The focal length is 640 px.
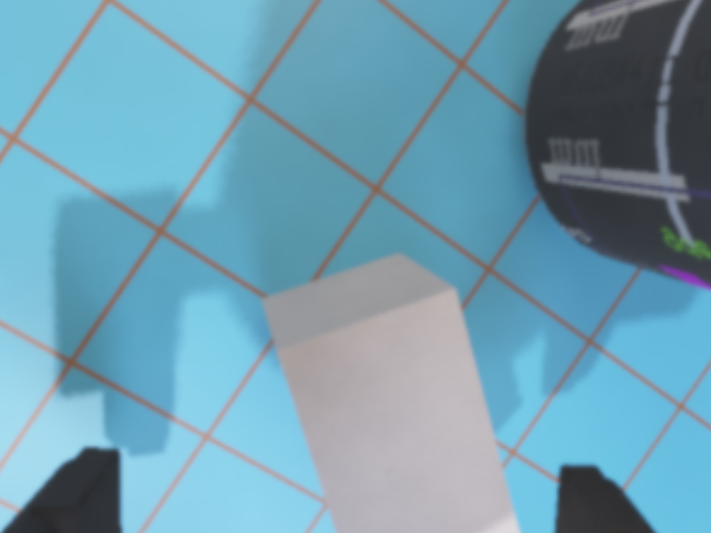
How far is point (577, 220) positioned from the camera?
13.3cm

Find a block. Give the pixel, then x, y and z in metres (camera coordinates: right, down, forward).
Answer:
[396, 416], at (0.007, 0.025, 0.113)

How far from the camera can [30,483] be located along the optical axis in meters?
0.136

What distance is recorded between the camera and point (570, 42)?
0.125m

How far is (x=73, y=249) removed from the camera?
0.128 metres

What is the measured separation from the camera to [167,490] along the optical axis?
0.467 ft

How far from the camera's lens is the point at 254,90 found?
12.9cm

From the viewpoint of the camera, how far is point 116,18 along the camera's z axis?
0.121 meters

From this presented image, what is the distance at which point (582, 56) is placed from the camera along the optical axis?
4.66 inches
